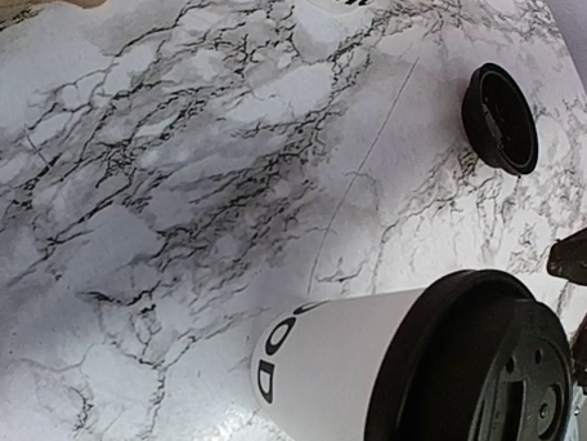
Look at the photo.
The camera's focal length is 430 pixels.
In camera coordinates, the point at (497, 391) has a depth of 9.4 cm.
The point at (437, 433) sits 9.0 cm from the camera.
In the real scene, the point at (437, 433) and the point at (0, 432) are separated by 16.5 cm, point to point.
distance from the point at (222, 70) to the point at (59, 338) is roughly 14.7 cm
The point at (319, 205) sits 22.6 cm from the camera.
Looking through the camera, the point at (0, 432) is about 13.5 cm away.
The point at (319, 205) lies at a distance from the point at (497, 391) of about 14.6 cm.
